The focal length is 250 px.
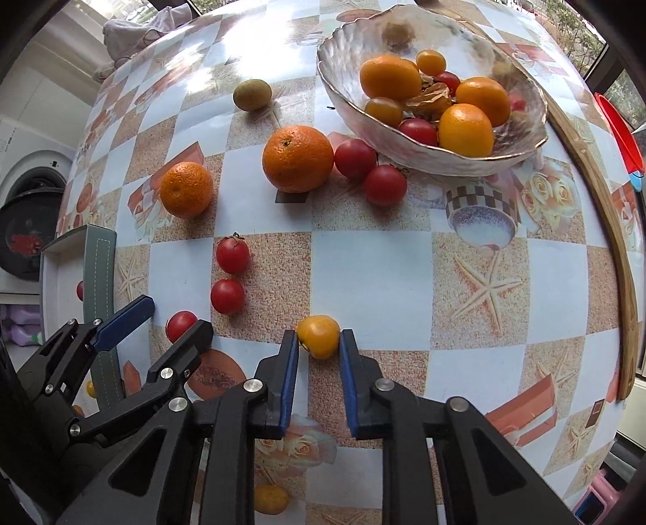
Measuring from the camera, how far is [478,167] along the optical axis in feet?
0.284

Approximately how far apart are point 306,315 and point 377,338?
41 mm

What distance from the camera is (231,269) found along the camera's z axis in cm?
13.6

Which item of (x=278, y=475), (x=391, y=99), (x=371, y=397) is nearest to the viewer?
(x=371, y=397)

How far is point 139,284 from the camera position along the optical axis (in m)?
0.168

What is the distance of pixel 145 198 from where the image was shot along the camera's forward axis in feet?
0.568

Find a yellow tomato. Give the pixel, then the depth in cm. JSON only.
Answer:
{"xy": [319, 336], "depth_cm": 11.6}

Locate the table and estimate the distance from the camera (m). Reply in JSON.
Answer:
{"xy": [376, 279], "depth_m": 0.130}

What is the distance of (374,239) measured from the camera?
0.131 m

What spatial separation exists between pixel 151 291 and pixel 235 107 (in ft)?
0.532

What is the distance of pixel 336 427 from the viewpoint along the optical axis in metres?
0.129

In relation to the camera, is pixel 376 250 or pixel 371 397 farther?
pixel 376 250

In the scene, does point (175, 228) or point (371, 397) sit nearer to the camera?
point (371, 397)

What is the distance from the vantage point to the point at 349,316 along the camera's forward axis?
132mm

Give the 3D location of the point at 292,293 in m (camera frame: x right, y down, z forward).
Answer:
(-0.013, 0.010, 0.139)

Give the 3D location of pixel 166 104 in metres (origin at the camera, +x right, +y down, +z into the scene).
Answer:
(-0.161, -0.183, 0.181)

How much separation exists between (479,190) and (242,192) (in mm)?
148

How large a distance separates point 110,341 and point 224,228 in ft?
0.368

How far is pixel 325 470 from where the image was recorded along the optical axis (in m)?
0.127
